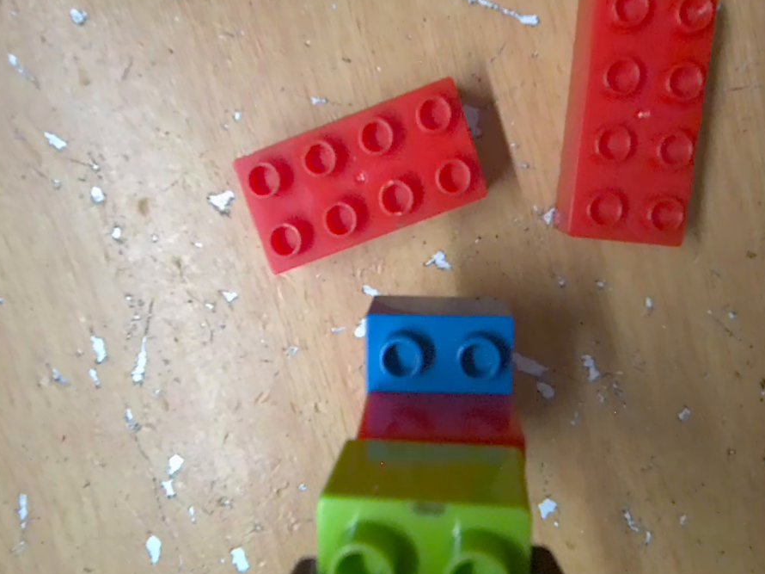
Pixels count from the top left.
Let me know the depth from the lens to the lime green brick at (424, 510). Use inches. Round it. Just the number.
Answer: 3
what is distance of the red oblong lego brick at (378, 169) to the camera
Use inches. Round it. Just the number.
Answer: 6
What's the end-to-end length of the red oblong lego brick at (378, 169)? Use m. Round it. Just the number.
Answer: 0.06
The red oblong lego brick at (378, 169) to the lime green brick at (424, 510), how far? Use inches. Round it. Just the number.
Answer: 4
